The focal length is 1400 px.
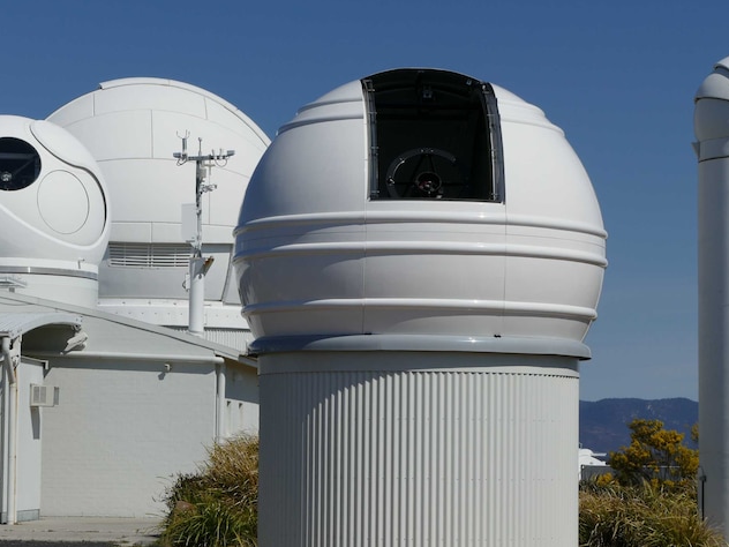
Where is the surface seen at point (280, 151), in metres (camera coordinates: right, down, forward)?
(-0.64, -0.92, 10.58)

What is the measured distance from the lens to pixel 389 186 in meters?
10.5

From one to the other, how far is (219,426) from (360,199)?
13451 millimetres

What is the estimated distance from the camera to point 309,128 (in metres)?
10.4

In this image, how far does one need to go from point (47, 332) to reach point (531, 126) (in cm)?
1332

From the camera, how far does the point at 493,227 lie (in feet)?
32.2

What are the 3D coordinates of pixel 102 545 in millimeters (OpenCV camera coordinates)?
(-3024, 3130, 16119)

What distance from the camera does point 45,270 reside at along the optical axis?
26.0 m

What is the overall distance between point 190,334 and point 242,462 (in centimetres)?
777

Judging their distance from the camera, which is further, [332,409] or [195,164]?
[195,164]

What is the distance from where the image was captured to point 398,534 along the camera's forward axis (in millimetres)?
9819

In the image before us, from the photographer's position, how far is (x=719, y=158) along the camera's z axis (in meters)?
15.3

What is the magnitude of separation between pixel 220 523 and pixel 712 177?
659cm

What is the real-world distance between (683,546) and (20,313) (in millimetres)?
11823

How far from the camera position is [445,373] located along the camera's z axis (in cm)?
986

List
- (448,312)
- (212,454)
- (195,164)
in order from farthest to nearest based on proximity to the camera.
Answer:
(195,164) > (212,454) > (448,312)

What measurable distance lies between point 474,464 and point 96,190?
18.6 meters

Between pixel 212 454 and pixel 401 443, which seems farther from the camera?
pixel 212 454

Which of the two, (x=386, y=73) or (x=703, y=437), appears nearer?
(x=386, y=73)

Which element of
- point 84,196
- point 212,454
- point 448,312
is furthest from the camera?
point 84,196

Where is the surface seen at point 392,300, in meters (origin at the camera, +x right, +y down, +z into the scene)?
(0.20, 0.19, 9.76)

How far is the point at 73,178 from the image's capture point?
26.7m

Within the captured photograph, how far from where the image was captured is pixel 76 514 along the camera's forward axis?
71.6ft
